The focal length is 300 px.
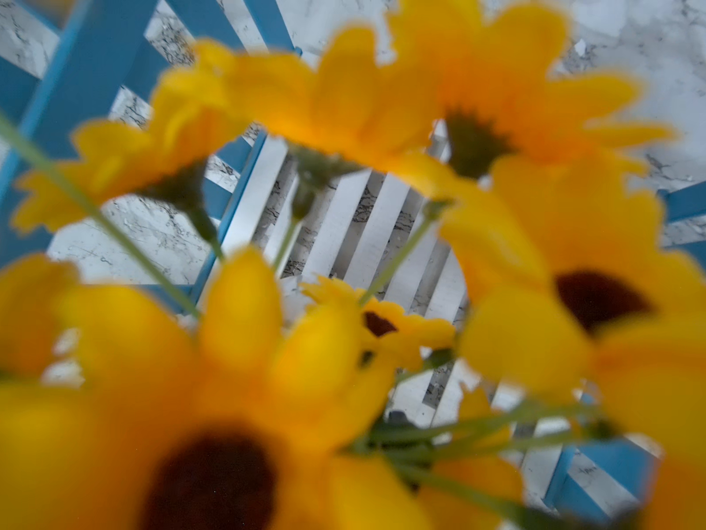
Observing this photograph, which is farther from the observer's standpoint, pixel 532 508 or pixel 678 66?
pixel 678 66

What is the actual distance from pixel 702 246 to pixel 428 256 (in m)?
0.175

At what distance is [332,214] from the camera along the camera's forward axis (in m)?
0.229

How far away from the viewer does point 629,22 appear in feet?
0.730

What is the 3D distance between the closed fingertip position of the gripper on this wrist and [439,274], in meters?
0.143

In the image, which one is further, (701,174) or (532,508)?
(701,174)

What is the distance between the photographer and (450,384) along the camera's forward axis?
0.693 feet

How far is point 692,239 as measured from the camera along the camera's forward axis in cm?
20.6

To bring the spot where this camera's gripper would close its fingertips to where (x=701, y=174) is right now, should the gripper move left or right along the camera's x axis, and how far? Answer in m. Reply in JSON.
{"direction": "right", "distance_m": 0.253}

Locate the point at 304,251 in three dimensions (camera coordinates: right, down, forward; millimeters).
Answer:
(-38, -10, 235)

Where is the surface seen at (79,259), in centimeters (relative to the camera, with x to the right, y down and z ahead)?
(-23.6, -0.4, 26.4)

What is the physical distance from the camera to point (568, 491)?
0.194m

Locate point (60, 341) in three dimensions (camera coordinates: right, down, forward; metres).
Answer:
(-0.064, 0.016, 0.068)

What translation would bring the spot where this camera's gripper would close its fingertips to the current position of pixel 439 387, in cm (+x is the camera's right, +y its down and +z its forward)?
(5.9, 3.3, 11.9)

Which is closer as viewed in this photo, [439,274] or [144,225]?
[439,274]

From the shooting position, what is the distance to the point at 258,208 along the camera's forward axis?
0.234m

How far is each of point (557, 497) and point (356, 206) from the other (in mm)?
235

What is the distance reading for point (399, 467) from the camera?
0.237 feet

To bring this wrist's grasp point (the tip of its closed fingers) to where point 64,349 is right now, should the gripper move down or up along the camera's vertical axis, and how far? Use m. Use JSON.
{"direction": "up", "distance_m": 0.033}

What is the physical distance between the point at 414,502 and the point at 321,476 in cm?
2.0

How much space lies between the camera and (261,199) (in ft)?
0.769

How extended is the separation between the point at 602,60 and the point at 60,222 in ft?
1.099

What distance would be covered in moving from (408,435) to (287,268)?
0.557 feet

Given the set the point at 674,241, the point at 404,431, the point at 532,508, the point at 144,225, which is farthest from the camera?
the point at 144,225

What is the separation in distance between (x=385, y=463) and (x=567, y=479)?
215mm

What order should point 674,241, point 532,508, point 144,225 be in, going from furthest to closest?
point 144,225
point 674,241
point 532,508

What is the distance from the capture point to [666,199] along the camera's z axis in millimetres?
205
